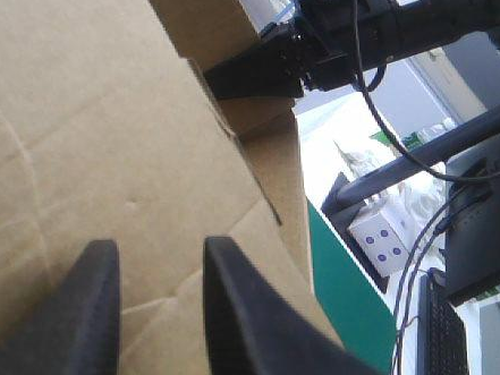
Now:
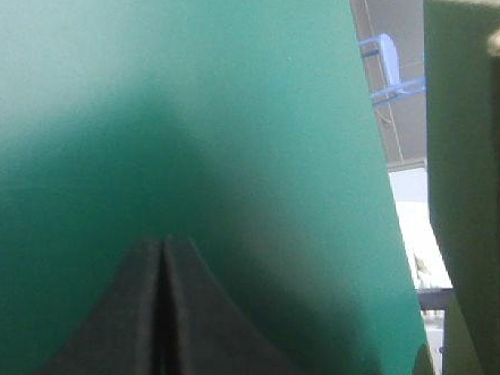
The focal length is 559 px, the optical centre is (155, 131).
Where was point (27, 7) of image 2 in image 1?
out of view
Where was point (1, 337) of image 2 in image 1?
out of view
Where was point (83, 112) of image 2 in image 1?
out of view
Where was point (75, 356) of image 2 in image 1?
on the gripper
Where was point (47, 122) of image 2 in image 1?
out of view
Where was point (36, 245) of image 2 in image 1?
out of view
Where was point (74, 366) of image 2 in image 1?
on the gripper
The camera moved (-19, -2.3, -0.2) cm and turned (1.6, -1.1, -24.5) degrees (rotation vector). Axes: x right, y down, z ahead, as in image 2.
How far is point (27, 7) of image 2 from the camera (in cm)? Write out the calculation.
In image 1: out of view, so can't triangulate
Estimated depth ≈ 24.3 cm
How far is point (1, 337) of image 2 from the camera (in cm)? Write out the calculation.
In image 1: out of view, so can't triangulate
Estimated depth ≈ 19.5 cm
